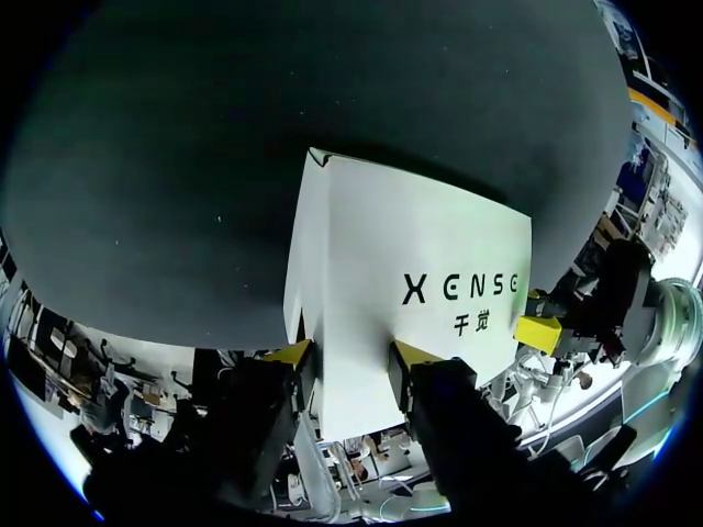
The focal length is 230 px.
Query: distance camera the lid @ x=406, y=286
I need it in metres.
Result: 0.107 metres
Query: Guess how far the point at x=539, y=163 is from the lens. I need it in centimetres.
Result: 17.4 centimetres
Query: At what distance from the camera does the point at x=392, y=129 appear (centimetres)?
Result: 13.0 centimetres
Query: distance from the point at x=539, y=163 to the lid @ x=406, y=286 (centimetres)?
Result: 22.1 centimetres
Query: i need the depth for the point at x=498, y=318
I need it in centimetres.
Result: 14.8 centimetres
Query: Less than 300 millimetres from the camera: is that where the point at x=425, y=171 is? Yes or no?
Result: Yes
